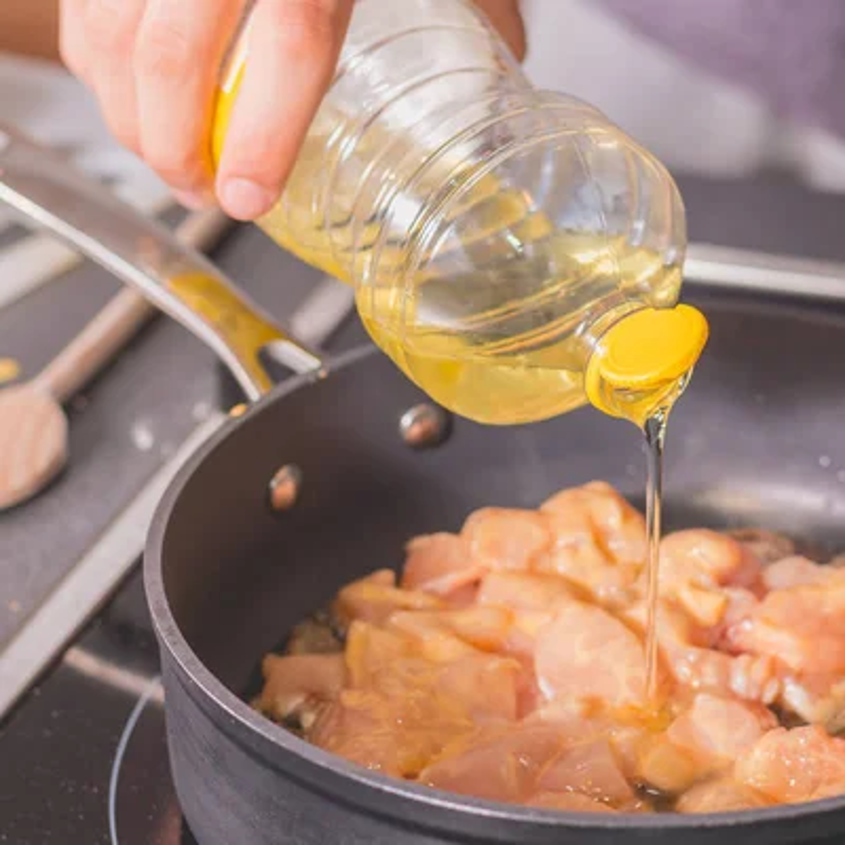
Q1. Along the viewing direction, how far away is the surface at (543, 398)?
A1. 23.9 inches

Q2. Measure the pan rim @ (548, 818) to the yellow bottle cap @ (645, 353), straight line.
A2. 5.0 inches

Q3. Which is farther away in this picture, the pan rim @ (548, 818) or the raw chicken piece @ (531, 765)?
A3. the raw chicken piece

Q4. What's the camera's distance to the utensil handle @ (119, 317)?
A4. 30.5 inches

Q5. For this image, determine the depth of the yellow bottle cap @ (645, 353).
A5. 21.5 inches

